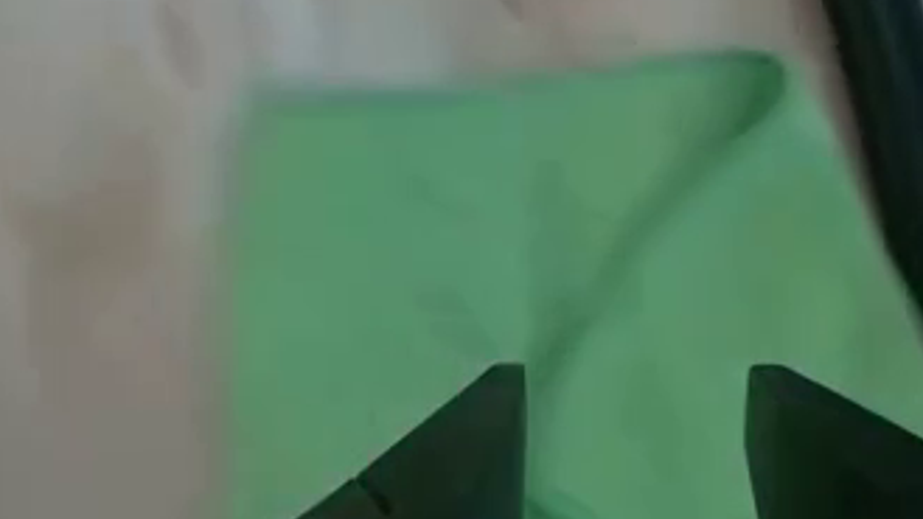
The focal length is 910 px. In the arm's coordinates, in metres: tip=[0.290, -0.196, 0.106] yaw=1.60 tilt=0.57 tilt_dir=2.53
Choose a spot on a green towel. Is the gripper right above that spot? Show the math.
Green towel: at (598, 225)
Spot straight below the gripper: (430, 358)
Error right in the image ≈ 0.046 m
Error up in the image ≈ 0.033 m
Image right, in the arm's axes = (cos(yaw), sin(yaw)) = (cos(1.60), sin(1.60)) = (-0.029, 1.000)
Image up, in the arm's axes = (-sin(yaw), cos(yaw)) = (-1.000, -0.029)
Move = error right × image right + error up × image up = 0.046 × (-0.029, 1.000) + 0.033 × (-1.000, -0.029) = (-0.034, 0.045) m
New position = tip + move = (0.290, -0.196) + (-0.034, 0.045) = (0.256, -0.151) m
Length of the move = √((-0.034)² + 0.045²) = 0.056 m
Lined up (within 0.02 m)? 0.056 ≥ 0.02, so no
